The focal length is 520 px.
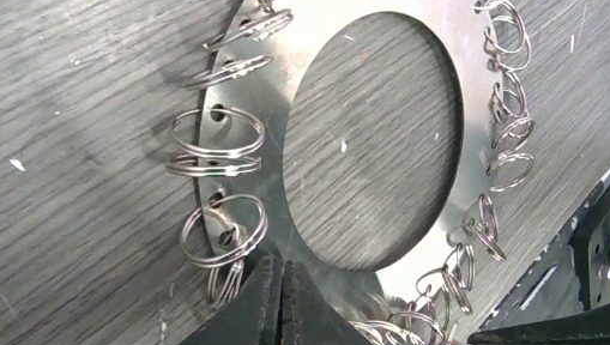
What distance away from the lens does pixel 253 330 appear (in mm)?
89

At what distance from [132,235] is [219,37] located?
0.054 meters

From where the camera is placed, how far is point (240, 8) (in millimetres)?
135

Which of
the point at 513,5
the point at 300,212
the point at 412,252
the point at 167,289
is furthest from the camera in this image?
the point at 513,5

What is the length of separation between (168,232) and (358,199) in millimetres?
70

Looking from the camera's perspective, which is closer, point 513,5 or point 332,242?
point 332,242

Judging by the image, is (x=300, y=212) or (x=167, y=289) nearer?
(x=167, y=289)

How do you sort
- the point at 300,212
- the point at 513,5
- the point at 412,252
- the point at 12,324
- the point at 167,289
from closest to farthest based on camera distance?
1. the point at 12,324
2. the point at 167,289
3. the point at 300,212
4. the point at 412,252
5. the point at 513,5

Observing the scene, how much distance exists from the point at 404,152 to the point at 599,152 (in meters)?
0.181

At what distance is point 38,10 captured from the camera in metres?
0.104

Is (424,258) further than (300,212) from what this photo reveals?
Yes

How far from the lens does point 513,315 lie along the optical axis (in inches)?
10.60

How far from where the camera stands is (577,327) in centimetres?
15.7

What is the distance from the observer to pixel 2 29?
100mm

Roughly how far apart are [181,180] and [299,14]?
2.24 inches

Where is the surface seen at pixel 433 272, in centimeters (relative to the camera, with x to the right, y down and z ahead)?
(5.2, 4.1, 20.8)

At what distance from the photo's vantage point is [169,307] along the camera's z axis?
0.133 m

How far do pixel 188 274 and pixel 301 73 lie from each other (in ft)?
0.213

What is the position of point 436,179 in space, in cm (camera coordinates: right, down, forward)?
(5.1, 0.3, 20.4)

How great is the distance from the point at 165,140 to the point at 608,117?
0.909ft

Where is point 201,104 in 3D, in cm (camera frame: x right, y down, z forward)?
(-2.6, -1.7, 13.1)

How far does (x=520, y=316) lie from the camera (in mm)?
275

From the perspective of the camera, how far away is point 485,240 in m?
0.235
